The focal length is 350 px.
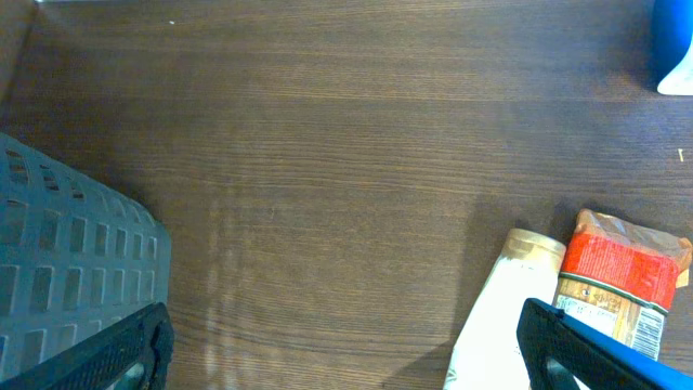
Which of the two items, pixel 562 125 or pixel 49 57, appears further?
pixel 49 57

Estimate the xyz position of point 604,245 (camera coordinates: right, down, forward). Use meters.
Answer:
(0.226, 0.043, 0.306)

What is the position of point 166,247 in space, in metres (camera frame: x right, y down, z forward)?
(-0.193, 0.054, 0.372)

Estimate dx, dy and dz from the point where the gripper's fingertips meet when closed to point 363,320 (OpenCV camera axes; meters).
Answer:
(0.016, 0.087, 0.249)

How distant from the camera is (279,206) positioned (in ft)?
1.257

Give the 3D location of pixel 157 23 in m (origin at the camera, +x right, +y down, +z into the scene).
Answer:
(-0.255, -0.232, 0.467)

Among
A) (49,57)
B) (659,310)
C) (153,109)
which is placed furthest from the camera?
(49,57)

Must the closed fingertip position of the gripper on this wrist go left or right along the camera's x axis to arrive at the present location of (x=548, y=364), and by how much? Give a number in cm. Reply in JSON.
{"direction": "right", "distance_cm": 4.9}

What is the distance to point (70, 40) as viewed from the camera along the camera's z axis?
478 millimetres

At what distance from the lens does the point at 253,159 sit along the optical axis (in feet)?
1.314

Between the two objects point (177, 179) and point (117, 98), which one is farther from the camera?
point (117, 98)

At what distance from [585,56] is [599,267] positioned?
0.769 feet

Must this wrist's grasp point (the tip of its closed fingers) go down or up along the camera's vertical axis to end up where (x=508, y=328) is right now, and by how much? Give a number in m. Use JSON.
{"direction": "down", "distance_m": 0.081}

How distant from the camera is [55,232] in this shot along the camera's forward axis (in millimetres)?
218

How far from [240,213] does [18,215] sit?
0.204m

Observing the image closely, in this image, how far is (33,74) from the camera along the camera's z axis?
0.472 metres

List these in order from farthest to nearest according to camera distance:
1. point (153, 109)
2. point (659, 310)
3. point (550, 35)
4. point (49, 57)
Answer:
point (49, 57) → point (153, 109) → point (550, 35) → point (659, 310)

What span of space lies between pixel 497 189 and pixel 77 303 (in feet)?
1.205

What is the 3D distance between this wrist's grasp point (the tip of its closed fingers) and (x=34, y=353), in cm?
21.4

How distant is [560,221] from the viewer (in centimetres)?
34.4

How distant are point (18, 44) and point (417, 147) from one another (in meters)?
0.566

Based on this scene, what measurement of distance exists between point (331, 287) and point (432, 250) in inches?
4.24

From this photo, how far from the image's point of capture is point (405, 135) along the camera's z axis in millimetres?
386

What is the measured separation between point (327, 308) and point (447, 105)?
252 mm

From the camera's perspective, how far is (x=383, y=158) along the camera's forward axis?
1.254 ft

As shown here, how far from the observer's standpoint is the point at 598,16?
0.393m
